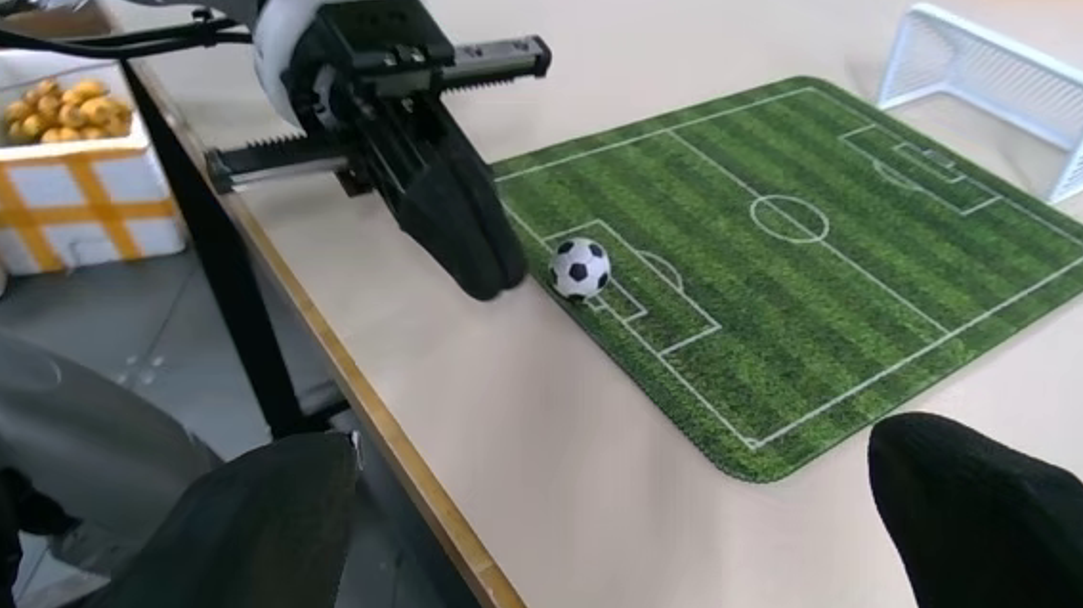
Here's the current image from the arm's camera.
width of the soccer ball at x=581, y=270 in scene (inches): 0.9
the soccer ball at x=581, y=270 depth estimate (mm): 285
